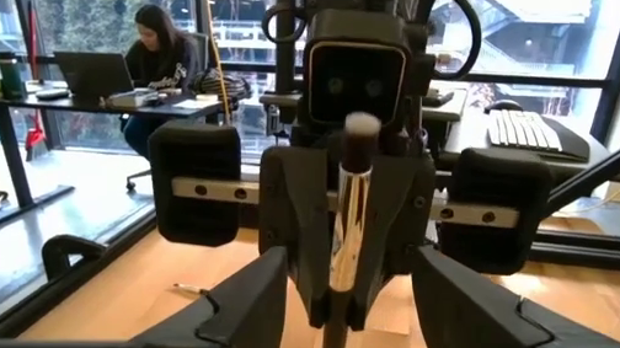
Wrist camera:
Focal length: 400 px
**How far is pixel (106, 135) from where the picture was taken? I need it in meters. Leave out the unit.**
3.37

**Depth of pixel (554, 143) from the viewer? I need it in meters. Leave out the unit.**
0.82

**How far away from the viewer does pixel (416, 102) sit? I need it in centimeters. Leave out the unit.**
21

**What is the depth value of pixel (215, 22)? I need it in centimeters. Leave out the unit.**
306

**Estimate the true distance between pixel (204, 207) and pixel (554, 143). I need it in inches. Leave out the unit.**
33

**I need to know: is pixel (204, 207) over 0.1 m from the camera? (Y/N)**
Y

